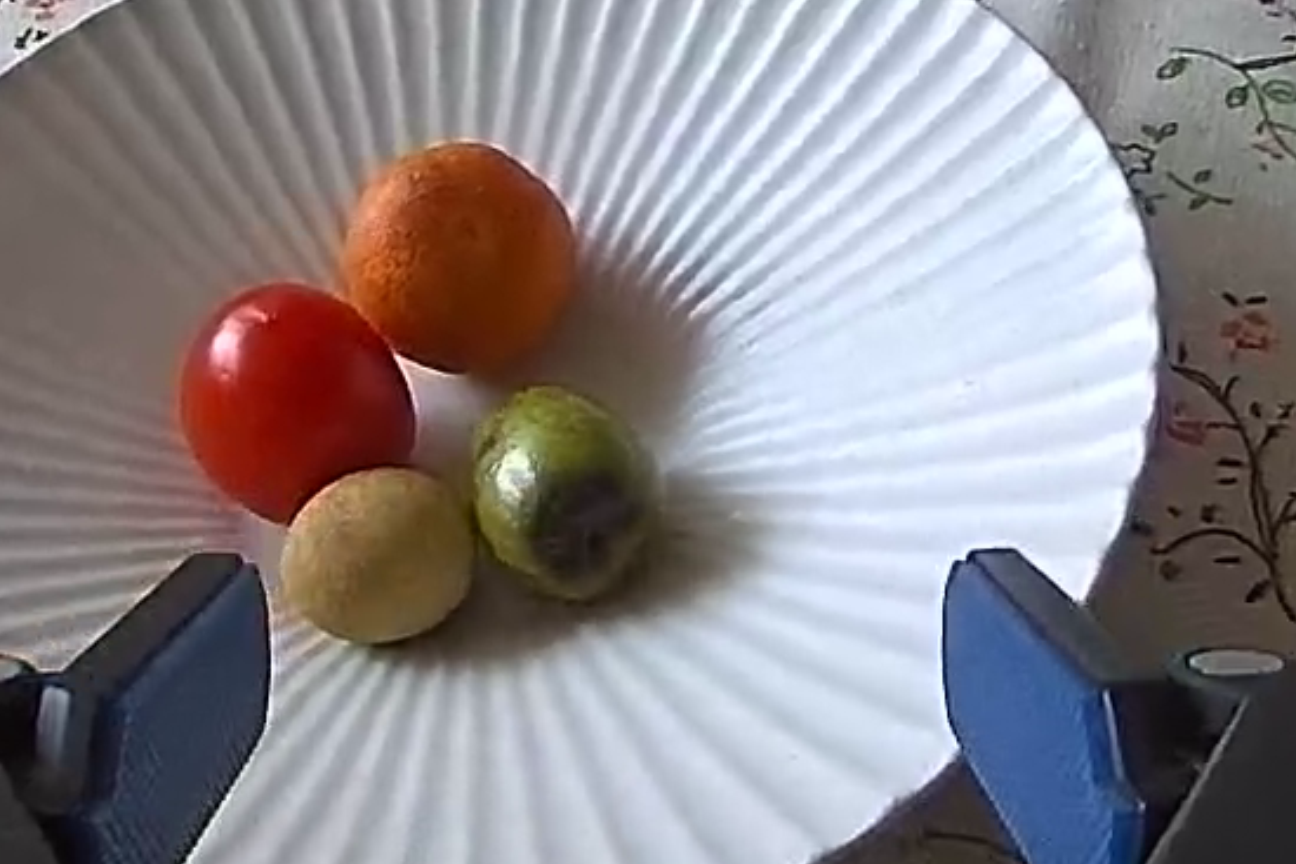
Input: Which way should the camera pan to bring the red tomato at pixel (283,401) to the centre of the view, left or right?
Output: left
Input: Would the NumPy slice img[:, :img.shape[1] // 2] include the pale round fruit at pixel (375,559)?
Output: yes
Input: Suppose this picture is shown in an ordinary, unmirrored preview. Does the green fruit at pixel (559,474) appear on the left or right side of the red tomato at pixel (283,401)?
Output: right
